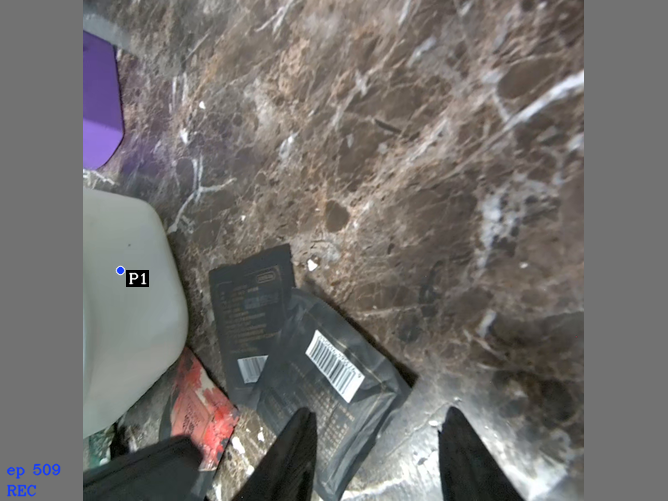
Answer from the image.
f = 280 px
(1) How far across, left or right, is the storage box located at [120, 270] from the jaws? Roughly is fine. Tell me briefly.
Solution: Just about 17 centimeters to the left.
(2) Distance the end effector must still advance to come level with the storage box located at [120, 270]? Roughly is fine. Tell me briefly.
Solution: Roughly 10 centimeters.
